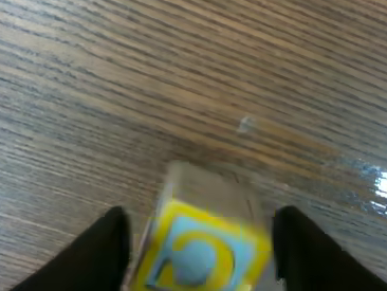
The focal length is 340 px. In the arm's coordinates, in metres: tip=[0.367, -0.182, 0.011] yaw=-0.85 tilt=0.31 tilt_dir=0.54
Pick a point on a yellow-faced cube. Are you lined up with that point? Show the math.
Yellow-faced cube: pixel (201, 253)
Where the gripper would land: (204, 224)
Error right in the picture ≈ 0.000 m
Error up in the picture ≈ -0.004 m
Picture right, in the arm's axes = (cos(yaw), sin(yaw)) = (cos(-0.85), sin(-0.85)) = (0.660, -0.751)
Picture up, in the arm's axes = (-sin(yaw), cos(yaw)) = (0.751, 0.660)
Move = error right × picture right + error up × picture up = 0.000 × (0.660, -0.751) + (-0.004) × (0.751, 0.660) = (-0.003, -0.003) m
Target = tip + move = (0.367, -0.182) + (-0.003, -0.003) = (0.364, -0.185) m
Distance to move = √((-0.003)² + (-0.003)²) = 0.004 m
Lined up (within 0.02 m)? 0.004 < 0.02, so yes
